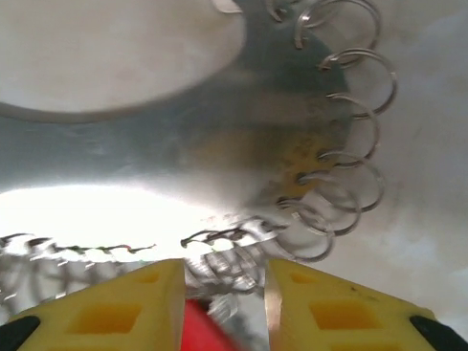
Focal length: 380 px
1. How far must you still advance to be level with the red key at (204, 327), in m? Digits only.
0.022
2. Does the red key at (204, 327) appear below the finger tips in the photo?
yes
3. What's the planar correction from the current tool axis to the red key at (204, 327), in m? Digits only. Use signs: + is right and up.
-0.007, -0.048
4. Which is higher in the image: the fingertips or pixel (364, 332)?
the fingertips
